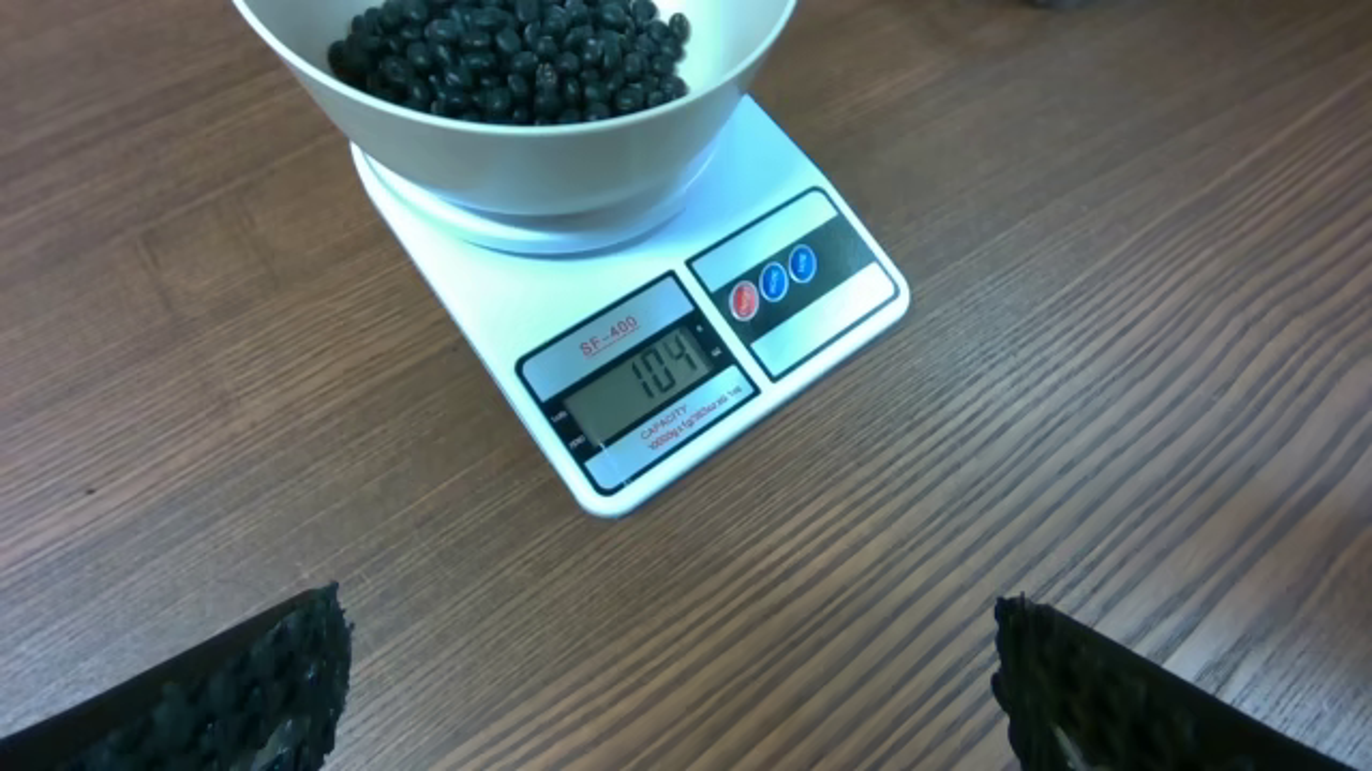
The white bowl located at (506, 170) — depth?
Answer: 185 mm, roughly.
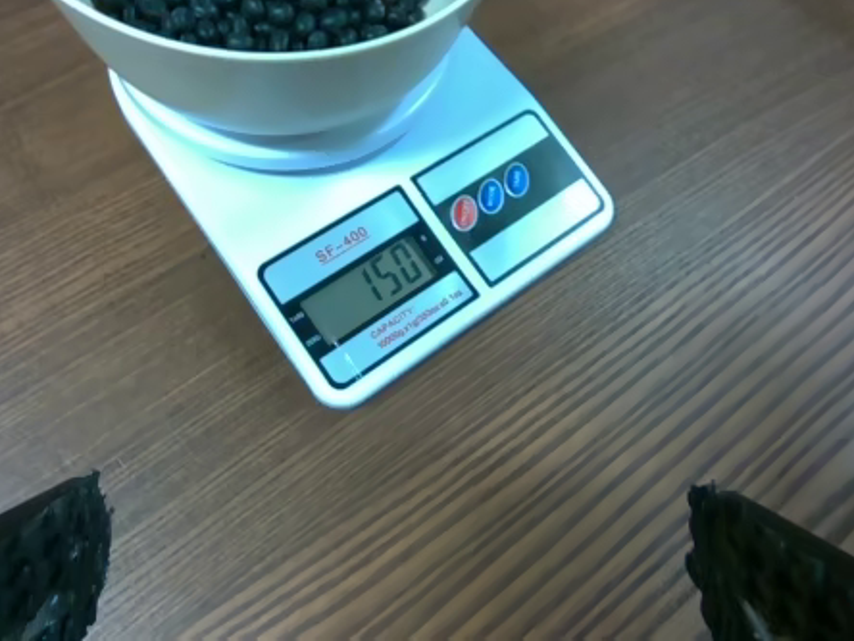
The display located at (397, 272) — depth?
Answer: 243 mm, roughly.
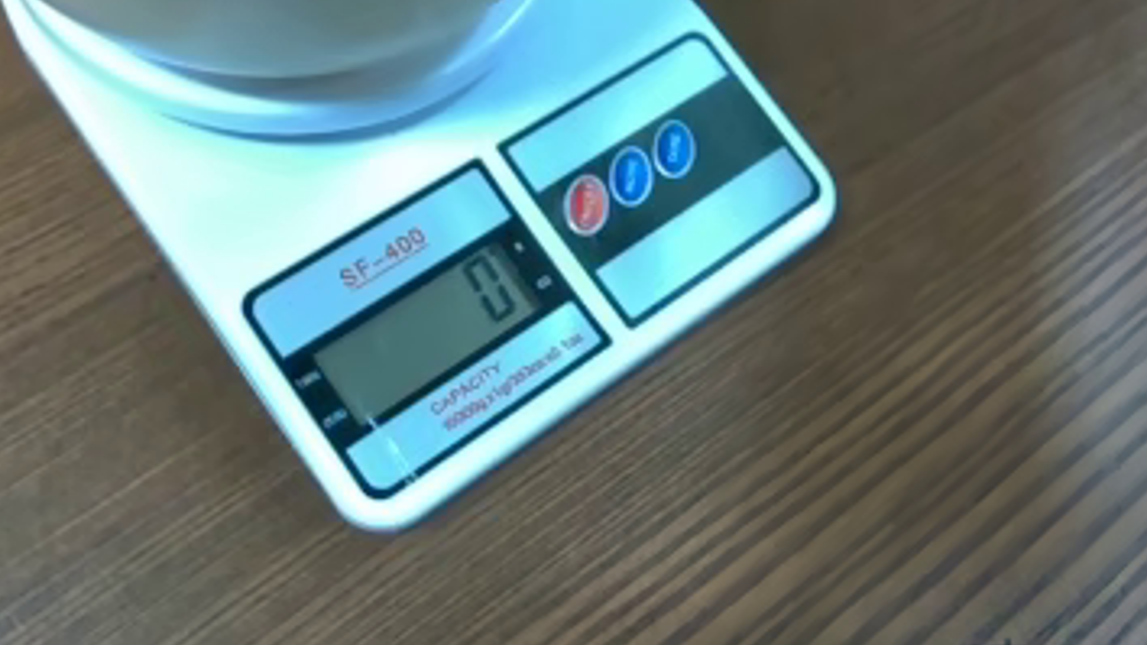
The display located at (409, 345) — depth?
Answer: 240 mm, roughly.
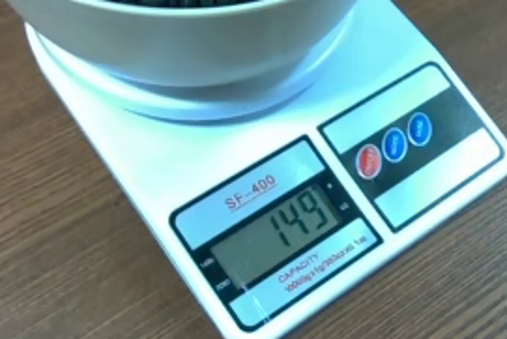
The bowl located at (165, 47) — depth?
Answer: 186 mm, roughly.
